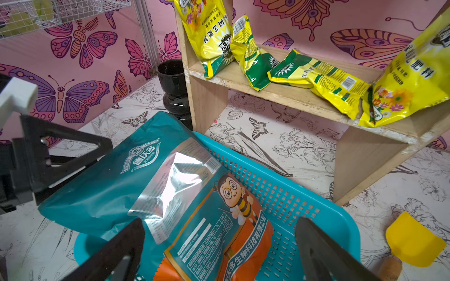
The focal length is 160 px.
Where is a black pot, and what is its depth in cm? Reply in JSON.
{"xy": [169, 69], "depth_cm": 42.5}
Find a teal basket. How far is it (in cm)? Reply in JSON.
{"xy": [288, 202], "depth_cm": 28.8}
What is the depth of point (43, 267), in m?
0.282
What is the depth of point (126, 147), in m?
0.244
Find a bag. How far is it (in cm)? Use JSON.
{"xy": [204, 16], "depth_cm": 25.8}
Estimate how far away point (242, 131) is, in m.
0.511
